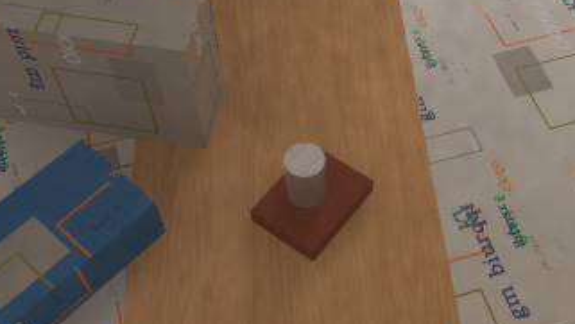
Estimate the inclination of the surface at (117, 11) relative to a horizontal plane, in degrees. 0
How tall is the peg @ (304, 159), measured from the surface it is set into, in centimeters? 3.9
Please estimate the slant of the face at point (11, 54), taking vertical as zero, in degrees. 0
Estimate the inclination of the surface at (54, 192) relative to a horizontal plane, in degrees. 0
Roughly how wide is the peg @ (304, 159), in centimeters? 2.7
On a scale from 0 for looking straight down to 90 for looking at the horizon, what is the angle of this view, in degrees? 34
